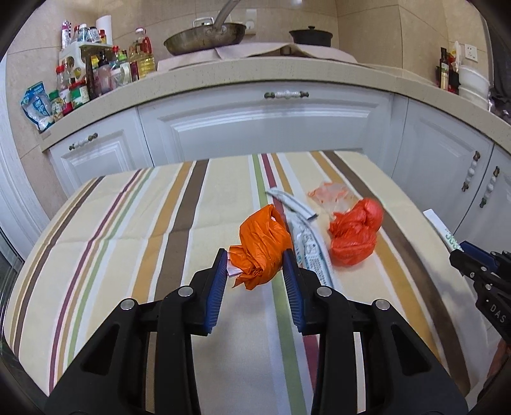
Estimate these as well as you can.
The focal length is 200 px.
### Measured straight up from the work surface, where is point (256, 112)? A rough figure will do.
0.07 m.

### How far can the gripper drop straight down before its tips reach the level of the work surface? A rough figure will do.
0.07 m.

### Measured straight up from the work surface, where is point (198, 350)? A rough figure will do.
0.00 m.

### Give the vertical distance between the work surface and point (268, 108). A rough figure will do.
0.08 m.

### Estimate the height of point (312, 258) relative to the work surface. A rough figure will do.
0.03 m.

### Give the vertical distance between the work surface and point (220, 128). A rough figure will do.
0.04 m.

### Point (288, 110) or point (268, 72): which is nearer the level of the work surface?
Point (288, 110).

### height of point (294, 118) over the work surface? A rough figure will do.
0.04 m.

